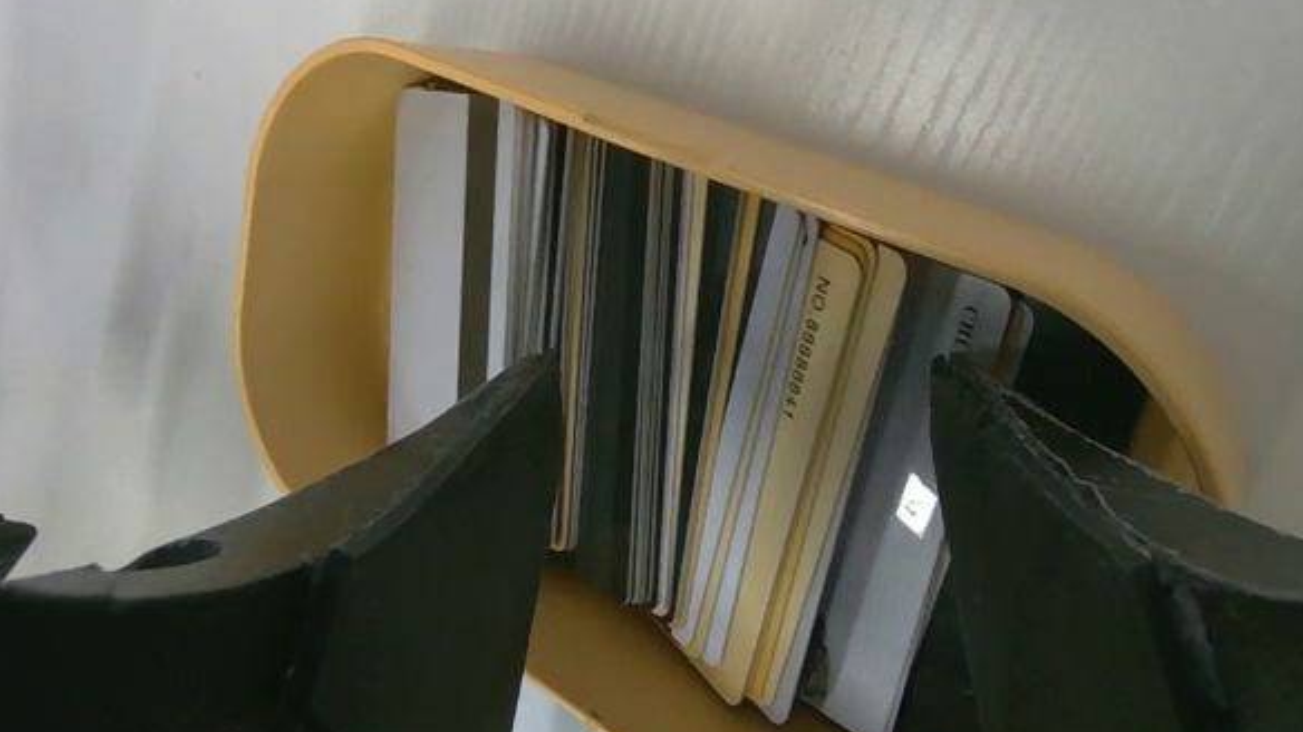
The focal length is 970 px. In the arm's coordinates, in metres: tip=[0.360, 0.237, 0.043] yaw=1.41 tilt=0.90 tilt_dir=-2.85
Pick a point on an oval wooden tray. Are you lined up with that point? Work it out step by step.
Oval wooden tray: pixel (293, 193)
Where the gripper would land, going straight down: (780, 356)
Error right in the picture ≈ -0.109 m
Error up in the picture ≈ 0.026 m
Picture right, in the arm's axes = (cos(yaw), sin(yaw)) = (cos(1.41), sin(1.41)) = (0.160, 0.987)
Picture up, in the arm's axes = (-sin(yaw), cos(yaw)) = (-0.987, 0.160)
Move = error right × picture right + error up × picture up = -0.109 × (0.160, 0.987) + 0.026 × (-0.987, 0.160) = (-0.043, -0.103) m
Target = tip + move = (0.360, 0.237) + (-0.043, -0.103) = (0.317, 0.134) m
Distance to move = √((-0.043)² + (-0.103)²) = 0.112 m
Lined up (within 0.02 m)? 0.112 ≥ 0.02, so no
